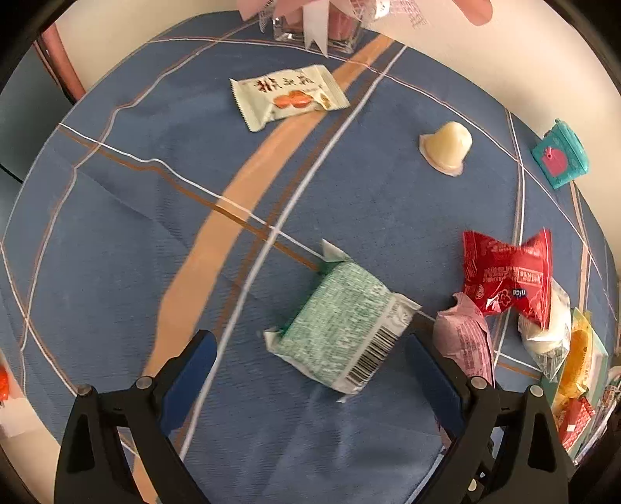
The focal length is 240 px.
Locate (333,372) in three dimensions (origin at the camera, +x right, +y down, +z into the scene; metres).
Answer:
(0.012, 0.051, 0.108)

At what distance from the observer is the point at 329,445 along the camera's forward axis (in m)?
0.118

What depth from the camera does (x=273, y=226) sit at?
0.145m

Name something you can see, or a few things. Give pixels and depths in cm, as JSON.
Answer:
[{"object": "green pack", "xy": [342, 325], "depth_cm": 11.2}, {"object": "counter", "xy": [117, 241], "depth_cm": 13.2}]

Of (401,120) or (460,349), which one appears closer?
(460,349)

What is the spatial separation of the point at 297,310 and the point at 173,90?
25.1 cm

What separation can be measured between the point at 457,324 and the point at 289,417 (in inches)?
4.41

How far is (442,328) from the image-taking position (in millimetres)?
121

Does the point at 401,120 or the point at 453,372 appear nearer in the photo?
the point at 453,372

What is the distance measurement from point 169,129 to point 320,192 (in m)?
0.146

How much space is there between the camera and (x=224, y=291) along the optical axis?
0.134m

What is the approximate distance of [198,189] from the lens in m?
0.145

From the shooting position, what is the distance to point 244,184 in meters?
0.149

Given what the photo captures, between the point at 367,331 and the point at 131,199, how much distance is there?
0.604ft

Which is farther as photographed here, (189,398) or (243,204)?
(243,204)

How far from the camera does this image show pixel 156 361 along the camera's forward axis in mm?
119

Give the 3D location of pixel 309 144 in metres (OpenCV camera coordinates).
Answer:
(0.000, -0.091, 0.161)

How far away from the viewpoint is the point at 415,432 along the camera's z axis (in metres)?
0.124
